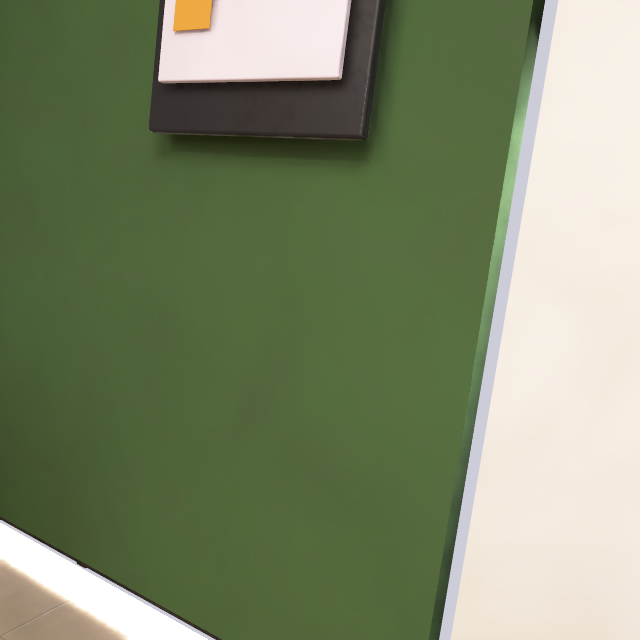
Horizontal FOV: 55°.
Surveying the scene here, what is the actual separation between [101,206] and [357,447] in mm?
909

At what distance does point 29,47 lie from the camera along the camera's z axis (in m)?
1.686

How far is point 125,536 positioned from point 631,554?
1.198 meters

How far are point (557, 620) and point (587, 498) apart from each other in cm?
21.8

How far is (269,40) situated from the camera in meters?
1.172

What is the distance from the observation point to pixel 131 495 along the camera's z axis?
1.573 metres

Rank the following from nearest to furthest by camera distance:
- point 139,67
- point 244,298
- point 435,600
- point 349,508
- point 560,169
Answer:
point 560,169 < point 435,600 < point 349,508 < point 244,298 < point 139,67

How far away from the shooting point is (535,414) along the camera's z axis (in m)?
1.017

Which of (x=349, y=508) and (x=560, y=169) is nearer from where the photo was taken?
(x=560, y=169)

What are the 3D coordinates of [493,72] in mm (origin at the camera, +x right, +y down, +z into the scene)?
(302, -430, 1062)

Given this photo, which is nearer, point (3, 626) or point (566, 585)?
point (566, 585)

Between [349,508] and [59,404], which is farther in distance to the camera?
[59,404]

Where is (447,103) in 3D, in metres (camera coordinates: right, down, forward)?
(0.231, -0.392, 1.105)

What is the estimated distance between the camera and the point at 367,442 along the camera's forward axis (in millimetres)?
1222

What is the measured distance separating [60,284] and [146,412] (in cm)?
45.2

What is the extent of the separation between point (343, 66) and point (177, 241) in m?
0.573

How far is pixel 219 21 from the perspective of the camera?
1.230m

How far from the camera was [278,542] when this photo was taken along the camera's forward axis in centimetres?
134.6

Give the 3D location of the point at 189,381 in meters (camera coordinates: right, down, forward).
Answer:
(-0.310, 0.146, 1.453)

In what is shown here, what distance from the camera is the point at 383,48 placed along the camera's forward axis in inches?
45.75

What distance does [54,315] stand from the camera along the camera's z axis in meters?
1.691

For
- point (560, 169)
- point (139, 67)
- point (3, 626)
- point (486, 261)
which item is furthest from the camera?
point (3, 626)

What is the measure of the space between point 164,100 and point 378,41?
51.5 cm
